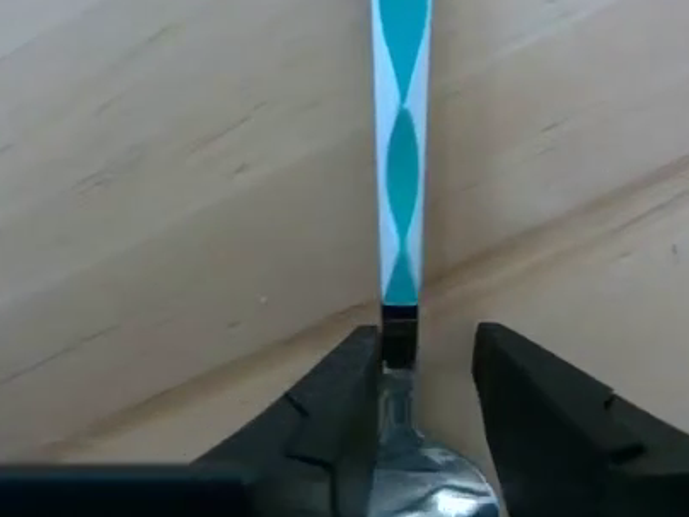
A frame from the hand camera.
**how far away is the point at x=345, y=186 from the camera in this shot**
It's 105 millimeters away.

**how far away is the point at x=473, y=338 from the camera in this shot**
It's 106 millimeters away.

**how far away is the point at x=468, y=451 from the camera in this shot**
It's 109 millimeters away.

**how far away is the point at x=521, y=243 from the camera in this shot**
It's 102 millimeters away.

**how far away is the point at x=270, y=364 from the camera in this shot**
It's 112 millimeters away.

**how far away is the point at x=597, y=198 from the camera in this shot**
It's 99 millimeters away.

